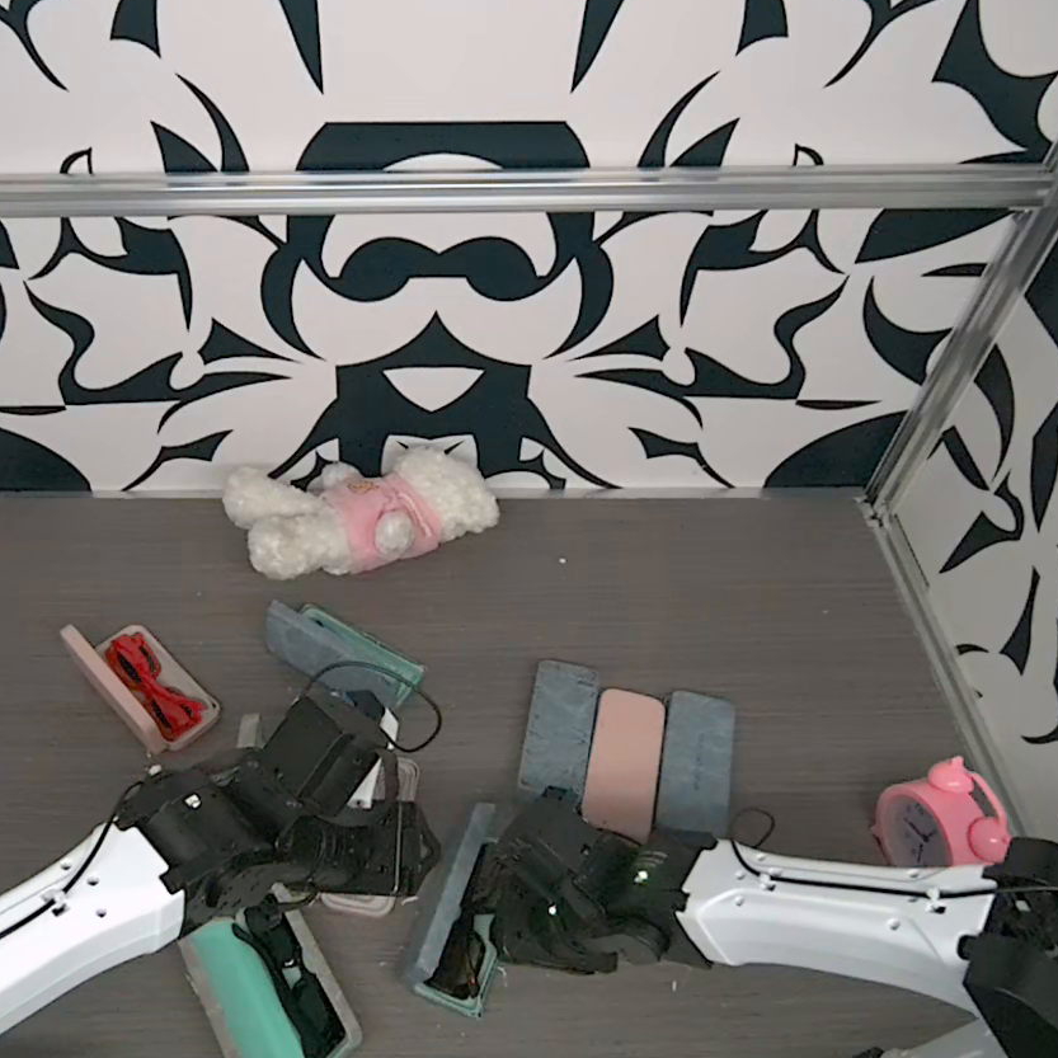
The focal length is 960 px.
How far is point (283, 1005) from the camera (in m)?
0.810
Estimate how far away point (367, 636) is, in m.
1.070
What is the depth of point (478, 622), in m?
1.101
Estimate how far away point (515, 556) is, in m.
1.173
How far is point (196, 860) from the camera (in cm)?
52.7
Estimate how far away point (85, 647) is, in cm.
98.1
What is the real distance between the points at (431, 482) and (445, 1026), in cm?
57.8
